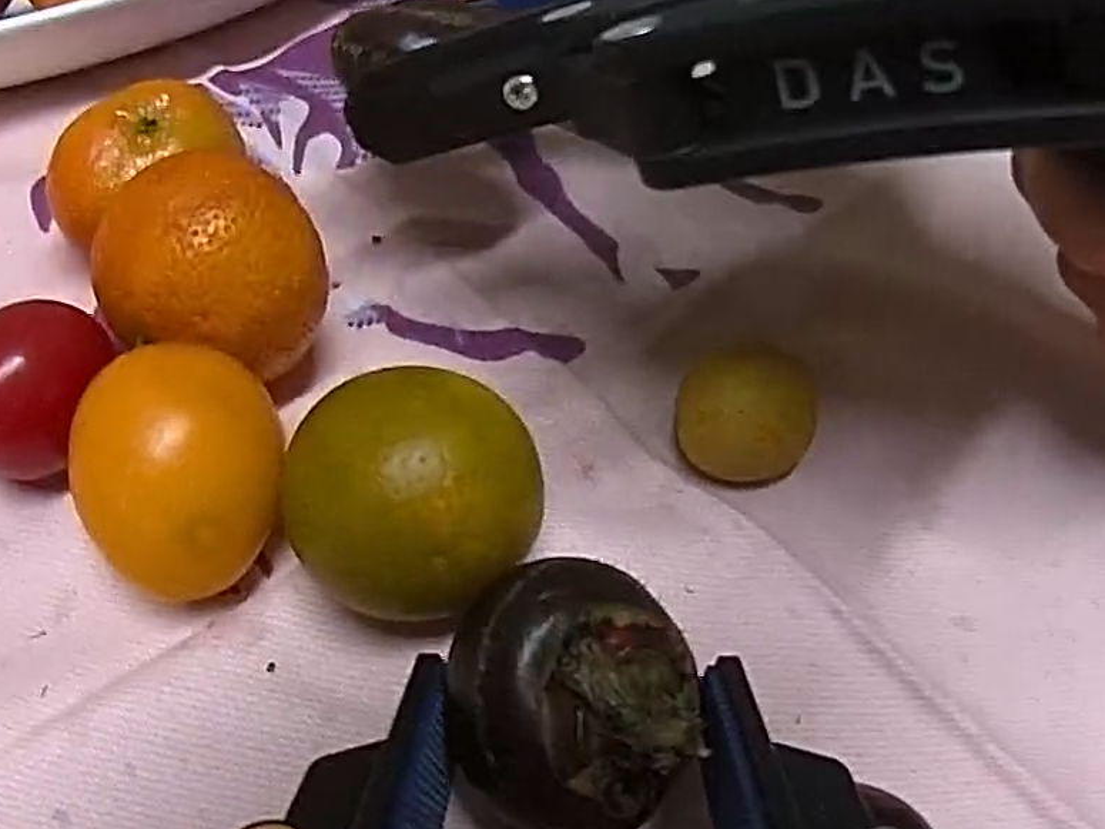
Question: Putting the yellow fruit @ 744,414 and the dark chestnut @ 573,722 in a lunchbox without changing their sideways order in the image, on which side does the dark chestnut @ 573,722 end up: left or right?
Answer: left

Question: From the camera's view, is the claim 'the yellow fruit @ 744,414 is not right of the green citrus @ 411,490' mistaken?
Answer: yes

Question: Taking the top-left corner as the origin, which would have the maximum y pixel coordinate, the green citrus @ 411,490 or the dark chestnut @ 573,722?
Answer: the dark chestnut

